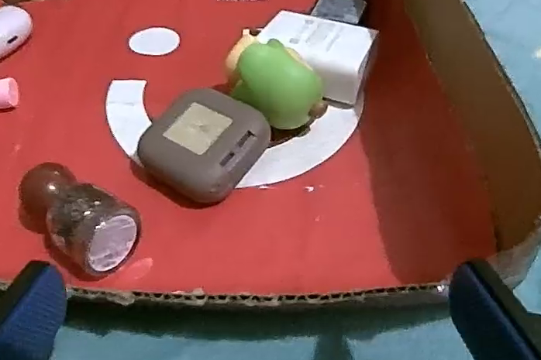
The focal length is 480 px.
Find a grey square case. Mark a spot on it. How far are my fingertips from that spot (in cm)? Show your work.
Where the fingertips would meet: at (259, 260), depth ~ 12.9 cm
Grey square case: at (205, 154), depth ~ 19.2 cm
Ahead = object depth - fingertip depth = 19.2 - 12.9 = 6.3 cm
Right of the fingertips ~ -2.2 cm
Down from the fingertips ~ -2.6 cm
Distance = sqrt(ahead**2 + right**2 + down**2) = sqrt(6.3**2 + (-2.2)**2 + (-2.6)**2) = 7.2 cm
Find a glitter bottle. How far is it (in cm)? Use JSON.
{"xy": [84, 220], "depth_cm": 16.2}
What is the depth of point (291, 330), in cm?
15.9
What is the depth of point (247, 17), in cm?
31.0
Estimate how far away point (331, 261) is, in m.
0.18
